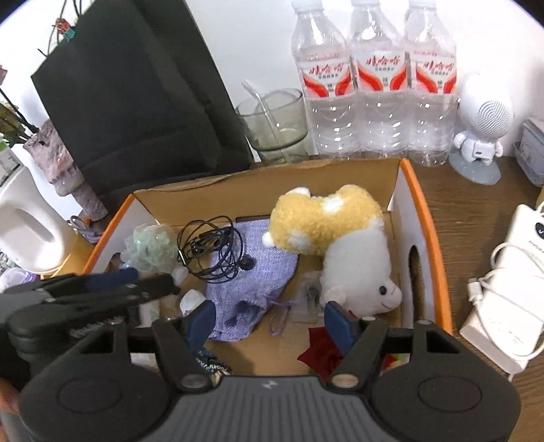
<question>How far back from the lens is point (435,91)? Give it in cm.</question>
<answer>21.3 centimetres.</answer>
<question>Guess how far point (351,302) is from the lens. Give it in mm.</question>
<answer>Point (351,302) sits about 165 millimetres away.</answer>
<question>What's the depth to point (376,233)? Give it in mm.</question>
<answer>Close to 187 millimetres.</answer>
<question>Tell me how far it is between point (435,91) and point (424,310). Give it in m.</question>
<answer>About 0.229 metres, straight-line.</answer>
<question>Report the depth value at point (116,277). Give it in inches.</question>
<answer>Depth: 7.6 inches.</answer>
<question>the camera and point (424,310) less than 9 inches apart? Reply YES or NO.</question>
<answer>YES.</answer>
